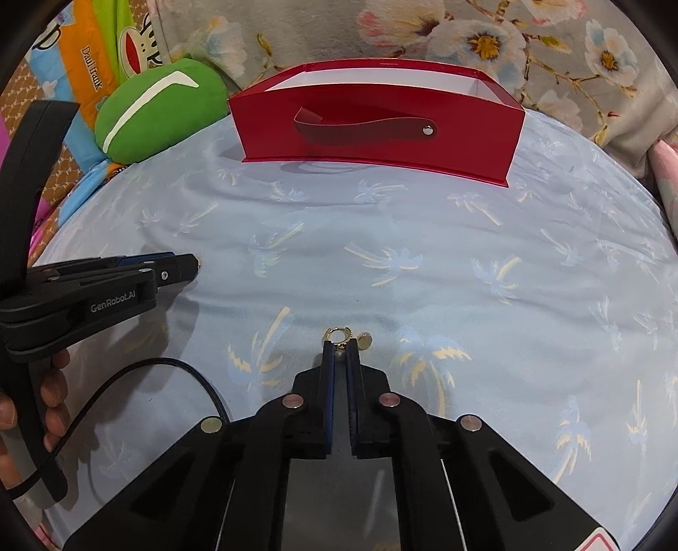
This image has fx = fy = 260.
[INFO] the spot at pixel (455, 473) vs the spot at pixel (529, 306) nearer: The spot at pixel (455, 473).
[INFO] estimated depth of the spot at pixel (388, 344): 131 millimeters.
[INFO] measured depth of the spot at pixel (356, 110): 219 millimeters.
